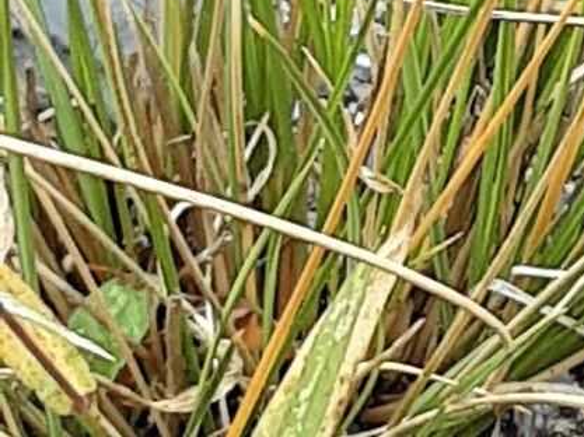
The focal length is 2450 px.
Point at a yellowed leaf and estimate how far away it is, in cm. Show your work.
Pixel: (332, 356)
Endpoints: (286, 436), (406, 230)
Apparent size = sqrt((406 - 286)^2 + (436 - 230)^2) = 238 px
Actual size: about 4.8 cm
Depth = focal length * actual size / apparent size = 2450 * 4.8 / 238 = 49.4 cm
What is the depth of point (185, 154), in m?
0.588
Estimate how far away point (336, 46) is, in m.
0.550
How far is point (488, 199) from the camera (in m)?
0.560
